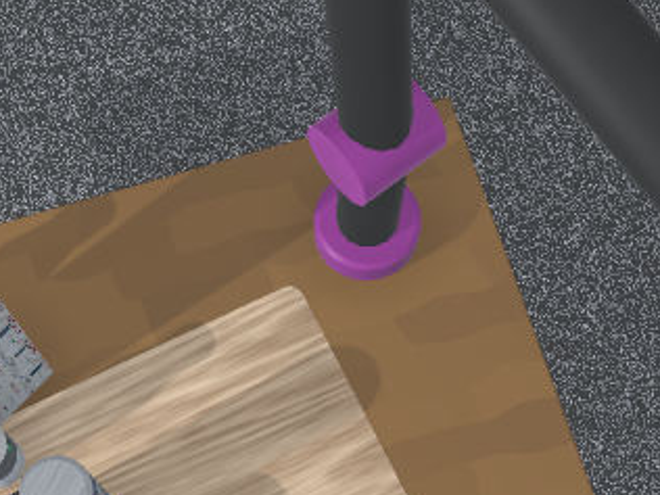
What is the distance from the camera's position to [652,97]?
61.7cm

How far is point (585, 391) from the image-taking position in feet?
5.90

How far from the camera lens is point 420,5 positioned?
2.00 meters

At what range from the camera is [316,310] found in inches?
43.64
